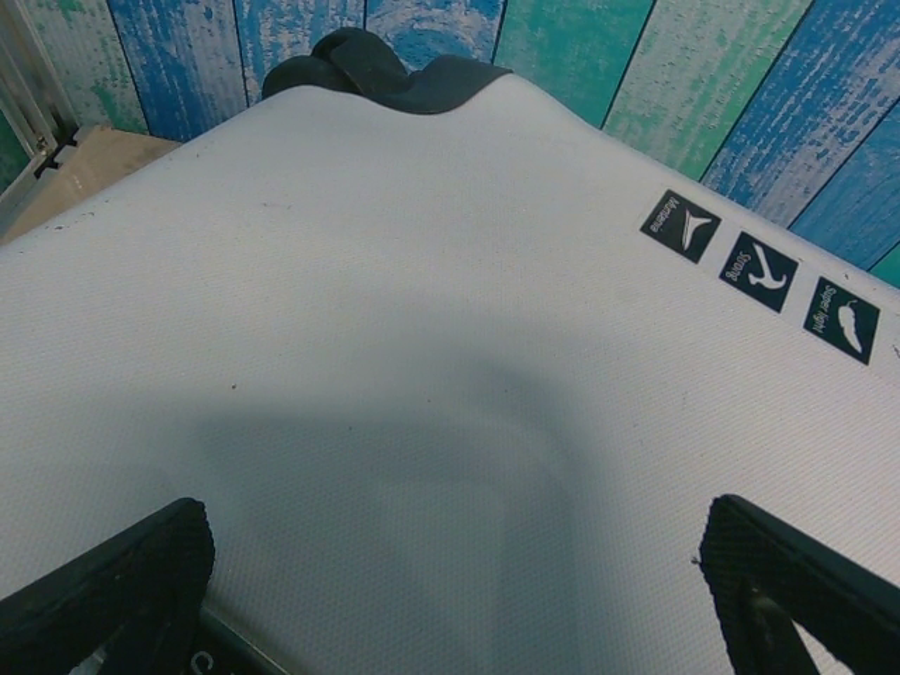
| tool tip to the thin black strip @ (x=736, y=123) (mm) | 427 |
